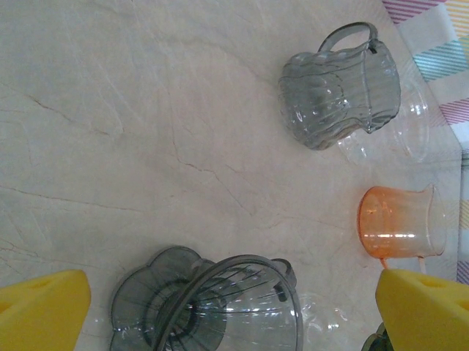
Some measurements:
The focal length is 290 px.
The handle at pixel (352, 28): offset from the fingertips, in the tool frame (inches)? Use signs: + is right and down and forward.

5.2, -3.2, 11.0

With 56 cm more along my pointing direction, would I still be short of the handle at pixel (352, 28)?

no

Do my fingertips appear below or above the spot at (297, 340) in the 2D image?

above

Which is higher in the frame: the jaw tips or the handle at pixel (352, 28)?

the handle at pixel (352, 28)

